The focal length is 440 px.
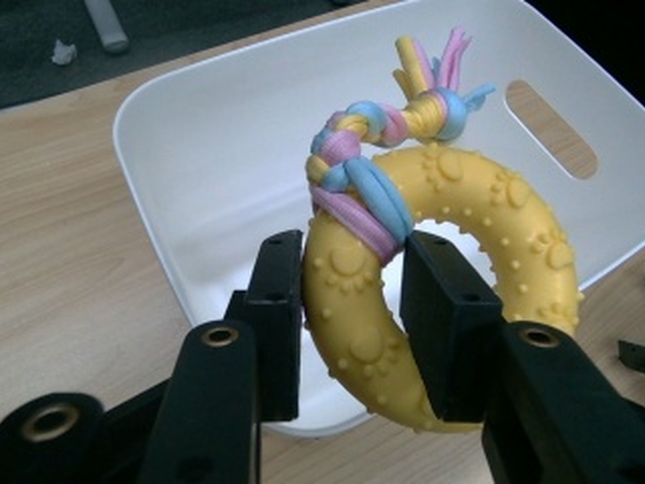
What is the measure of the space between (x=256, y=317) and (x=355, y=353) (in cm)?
2.7

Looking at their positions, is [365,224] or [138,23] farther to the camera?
[138,23]

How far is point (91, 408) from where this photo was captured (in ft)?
0.192

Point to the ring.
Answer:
(367, 333)

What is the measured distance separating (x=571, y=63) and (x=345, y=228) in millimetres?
246

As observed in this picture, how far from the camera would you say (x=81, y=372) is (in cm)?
28.0

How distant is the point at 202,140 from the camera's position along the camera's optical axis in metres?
0.256

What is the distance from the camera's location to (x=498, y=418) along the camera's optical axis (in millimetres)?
73

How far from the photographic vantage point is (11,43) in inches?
47.89

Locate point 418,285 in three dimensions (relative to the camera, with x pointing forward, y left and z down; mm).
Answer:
(90, -20, 9)

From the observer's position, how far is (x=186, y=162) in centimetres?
25.8

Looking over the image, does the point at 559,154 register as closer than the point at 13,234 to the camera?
No

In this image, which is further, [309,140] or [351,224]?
[309,140]

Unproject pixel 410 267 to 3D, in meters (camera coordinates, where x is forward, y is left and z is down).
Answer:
(0.096, -0.019, 0.005)

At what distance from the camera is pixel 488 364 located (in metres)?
0.077

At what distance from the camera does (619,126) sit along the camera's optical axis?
10.12 inches

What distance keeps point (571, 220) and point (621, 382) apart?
0.430 feet

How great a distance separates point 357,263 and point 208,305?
0.235 m

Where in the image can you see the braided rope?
(365, 172)
